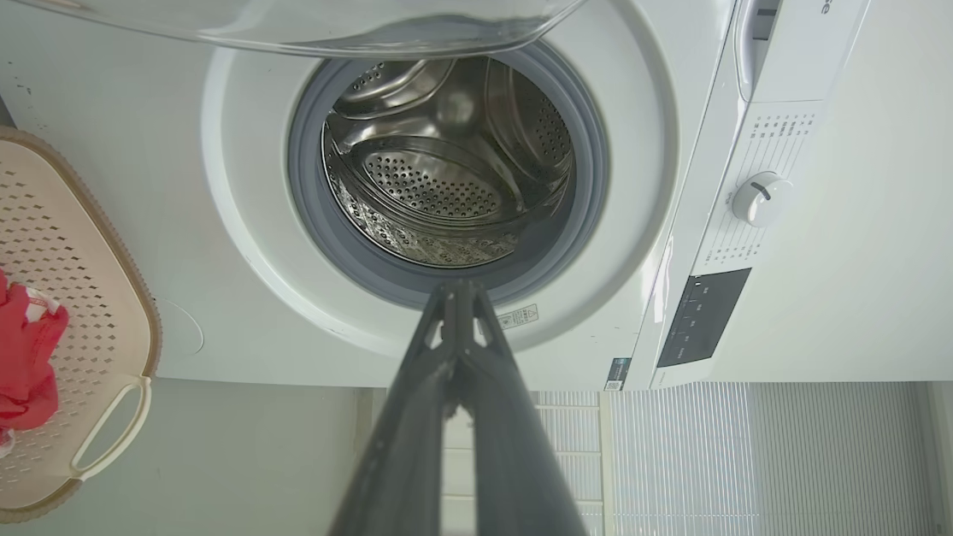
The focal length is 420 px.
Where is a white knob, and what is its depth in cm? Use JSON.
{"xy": [762, 197], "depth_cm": 43.5}
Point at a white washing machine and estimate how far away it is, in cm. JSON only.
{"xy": [485, 123], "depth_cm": 45.8}
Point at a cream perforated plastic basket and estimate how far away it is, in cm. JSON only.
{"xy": [10, 209], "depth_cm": 38.7}
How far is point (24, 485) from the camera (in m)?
0.352
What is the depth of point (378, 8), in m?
0.377
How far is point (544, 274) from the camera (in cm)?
51.5
